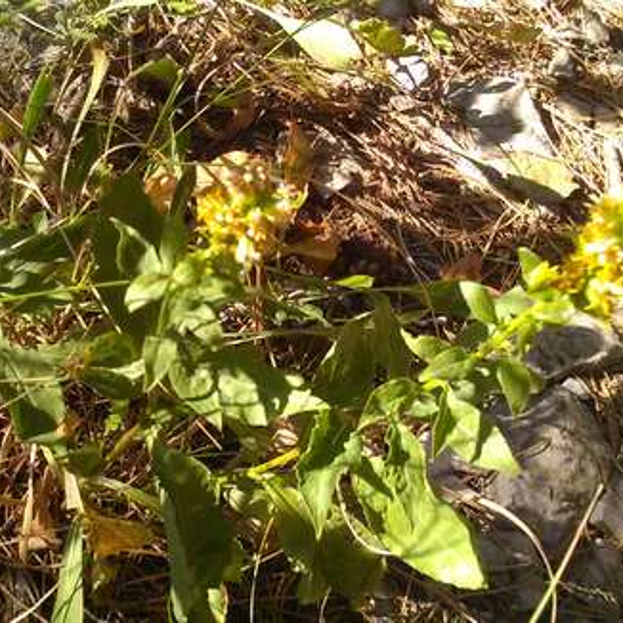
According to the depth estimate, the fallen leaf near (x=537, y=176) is 1.199 m from the camera.
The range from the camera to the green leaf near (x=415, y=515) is 0.866 m.
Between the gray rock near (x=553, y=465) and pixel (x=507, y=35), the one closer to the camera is the gray rock near (x=553, y=465).
